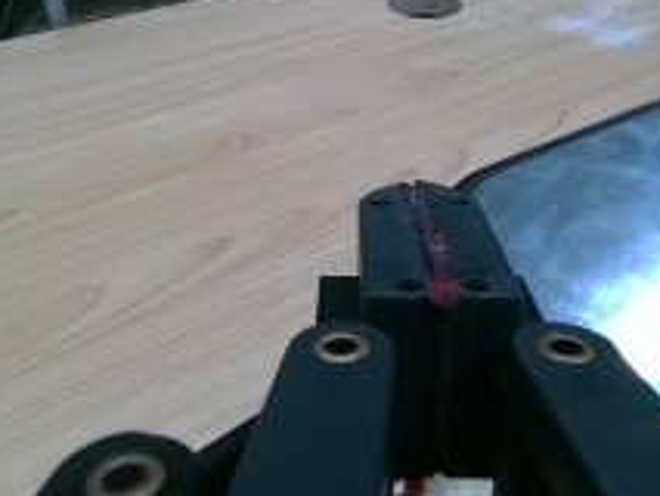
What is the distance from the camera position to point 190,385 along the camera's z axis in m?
0.21

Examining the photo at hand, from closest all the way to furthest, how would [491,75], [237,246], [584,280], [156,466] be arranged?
[156,466]
[584,280]
[237,246]
[491,75]

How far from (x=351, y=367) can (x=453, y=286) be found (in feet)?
0.07

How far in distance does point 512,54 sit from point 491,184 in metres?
0.28

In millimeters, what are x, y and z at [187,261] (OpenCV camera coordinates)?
(-53, 5, 253)

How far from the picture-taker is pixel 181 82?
0.36 meters

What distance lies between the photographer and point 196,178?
0.29m

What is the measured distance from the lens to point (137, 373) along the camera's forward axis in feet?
0.71

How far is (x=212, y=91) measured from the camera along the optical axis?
0.35m

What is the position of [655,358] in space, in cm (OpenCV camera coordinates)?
(4.5, 1.5, 9.3)

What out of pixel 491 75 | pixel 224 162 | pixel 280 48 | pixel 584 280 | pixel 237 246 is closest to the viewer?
pixel 584 280

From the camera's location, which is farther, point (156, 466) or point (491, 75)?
point (491, 75)

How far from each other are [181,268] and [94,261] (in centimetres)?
3.3

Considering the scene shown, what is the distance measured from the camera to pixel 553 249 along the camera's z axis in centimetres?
11.3

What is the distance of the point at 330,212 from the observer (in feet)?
0.90

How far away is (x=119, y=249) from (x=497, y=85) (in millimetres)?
211

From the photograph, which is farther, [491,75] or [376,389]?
[491,75]

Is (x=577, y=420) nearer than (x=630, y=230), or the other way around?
(x=577, y=420)

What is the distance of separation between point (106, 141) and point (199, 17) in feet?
0.48

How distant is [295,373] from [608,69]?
35.3 cm

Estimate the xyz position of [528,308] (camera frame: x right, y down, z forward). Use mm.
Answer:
(24, 7, 82)

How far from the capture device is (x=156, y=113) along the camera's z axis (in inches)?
13.14

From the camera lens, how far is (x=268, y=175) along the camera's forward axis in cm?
29.3
